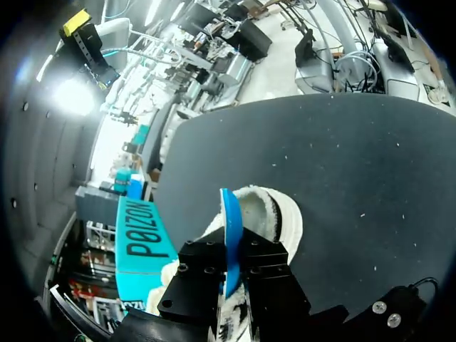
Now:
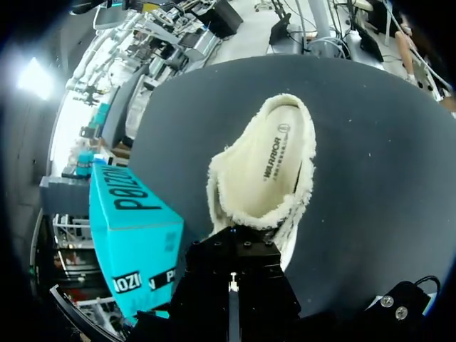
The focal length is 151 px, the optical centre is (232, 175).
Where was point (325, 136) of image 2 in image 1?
[321, 235]
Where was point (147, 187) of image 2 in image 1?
[164, 228]
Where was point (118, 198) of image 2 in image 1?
[131, 242]
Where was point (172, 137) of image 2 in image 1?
[184, 189]
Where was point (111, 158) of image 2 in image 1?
[146, 182]
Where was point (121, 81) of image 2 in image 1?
[162, 102]
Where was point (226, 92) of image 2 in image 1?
[228, 152]
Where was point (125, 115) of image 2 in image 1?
[159, 143]
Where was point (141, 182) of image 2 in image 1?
[160, 221]
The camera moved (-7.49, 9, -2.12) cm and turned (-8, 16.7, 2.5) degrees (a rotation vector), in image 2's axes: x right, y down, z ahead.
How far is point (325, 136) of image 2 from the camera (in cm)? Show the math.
Same point in image 1: (321, 235)
Lens distortion: too large to triangulate
Estimated depth: about 17.2 cm
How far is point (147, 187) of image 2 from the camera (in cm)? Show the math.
Same point in image 1: (164, 228)
Lens distortion: too large to triangulate
Estimated depth: about 38.0 cm
